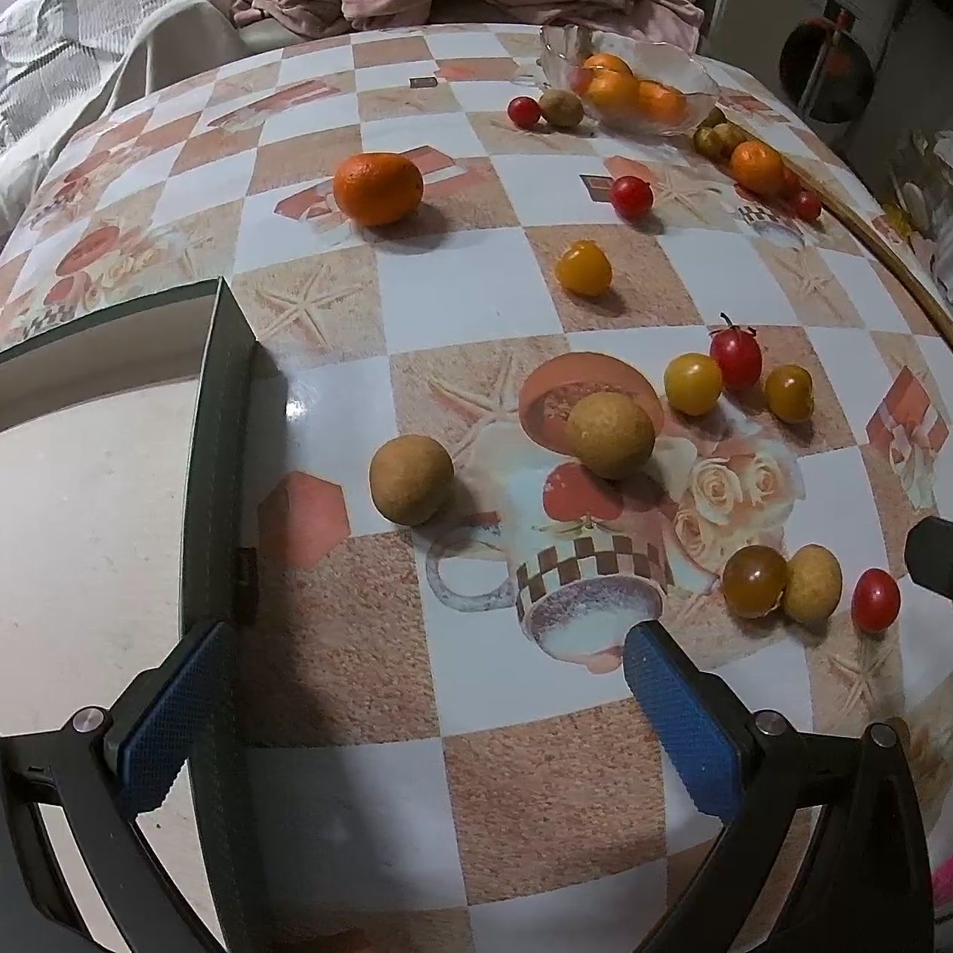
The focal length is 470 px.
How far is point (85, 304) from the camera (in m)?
0.190
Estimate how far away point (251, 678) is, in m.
0.130
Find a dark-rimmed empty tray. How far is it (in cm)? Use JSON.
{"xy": [215, 454], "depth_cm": 13.4}
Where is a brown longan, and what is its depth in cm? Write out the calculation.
Location: (411, 479)
Edge pixels: (411, 434), (411, 527)
Apparent size = 527 - 434 = 93 px
Actual size: about 2.6 cm
Distance from the camera = focal length * actual size / apparent size = 470 * 2.6 / 93 = 13.1 cm
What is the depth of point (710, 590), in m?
0.130
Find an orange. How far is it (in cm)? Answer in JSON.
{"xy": [377, 189], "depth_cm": 16.3}
